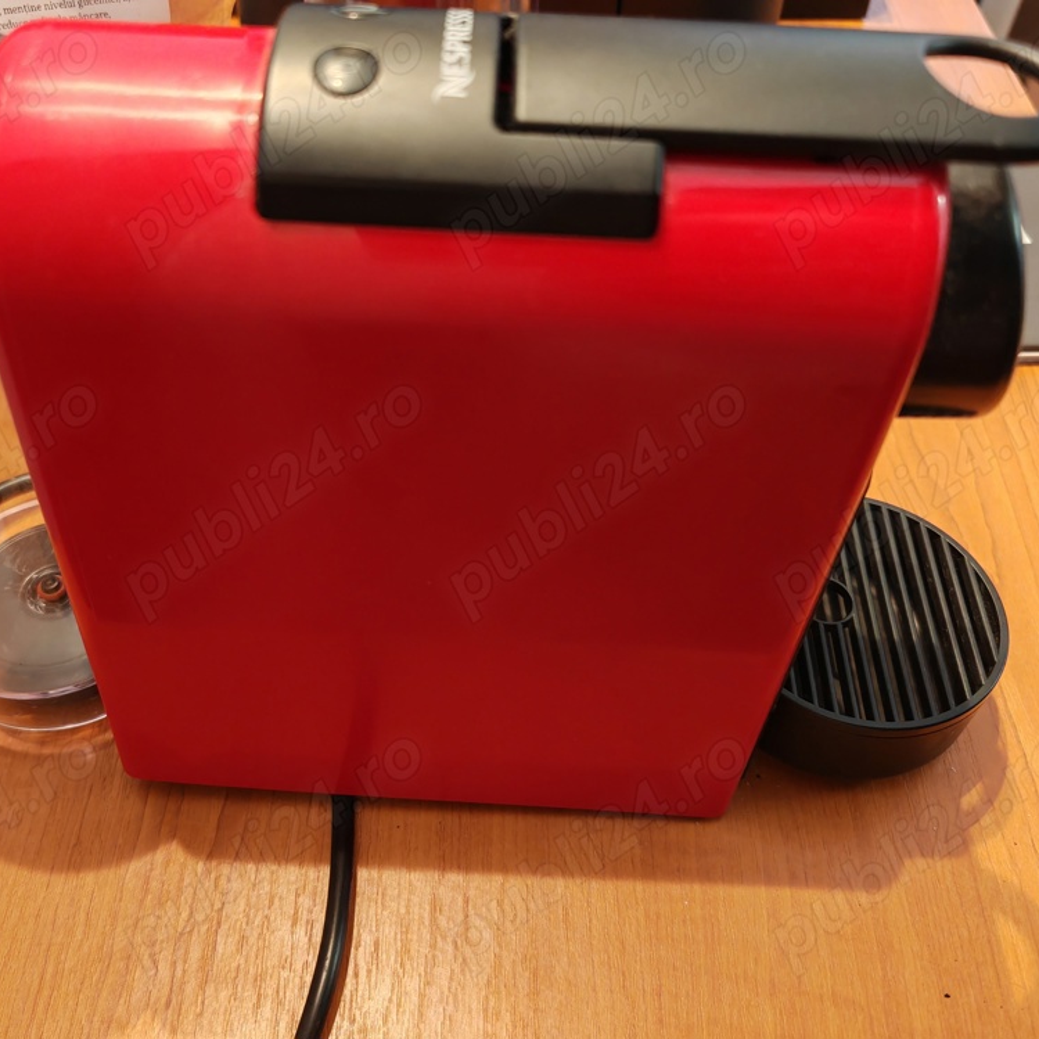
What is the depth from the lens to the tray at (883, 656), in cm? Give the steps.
Edge pixels: (933, 524), (823, 776)
True size across the view ≈ 8.2 cm
Size in pixels = √((933 − 823)² + (776 − 524)²) = 275 px
Focal length ≈ 1080 px
Depth = focal length × true size ÷ size in pixels = 1080 × 8.2 ÷ 275 = 32.2 cm
